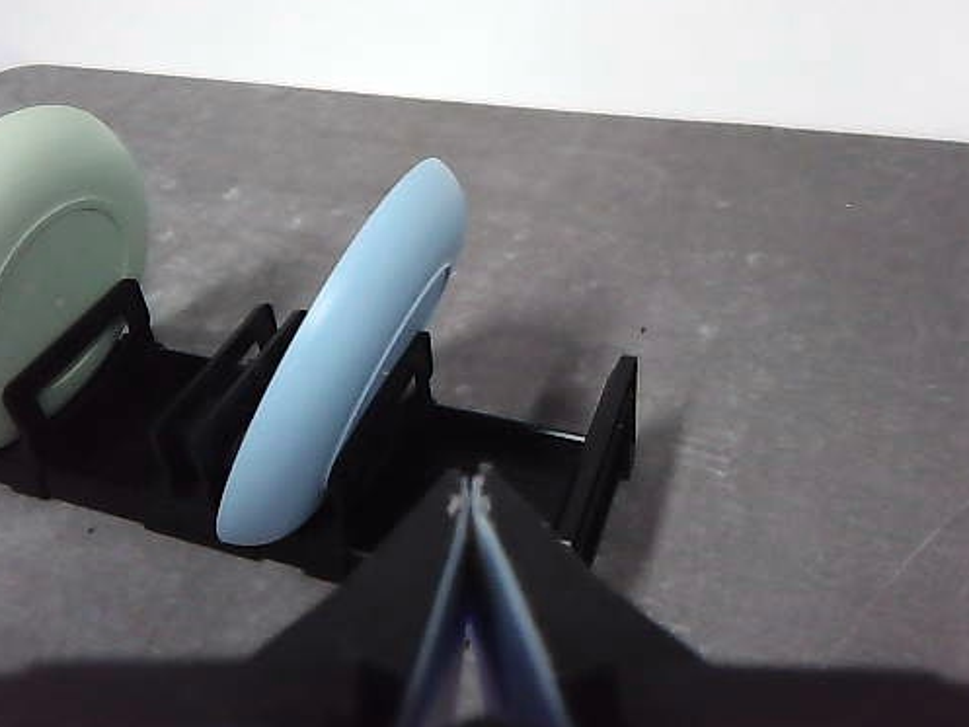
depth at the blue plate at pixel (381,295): 33 centimetres
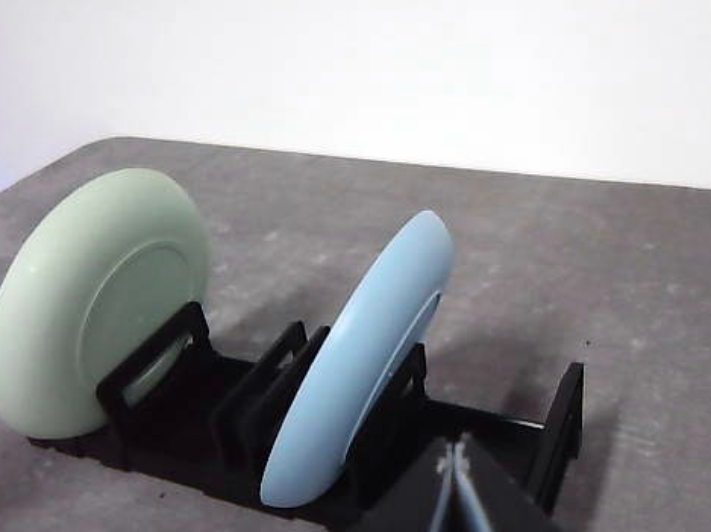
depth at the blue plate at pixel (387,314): 33 centimetres
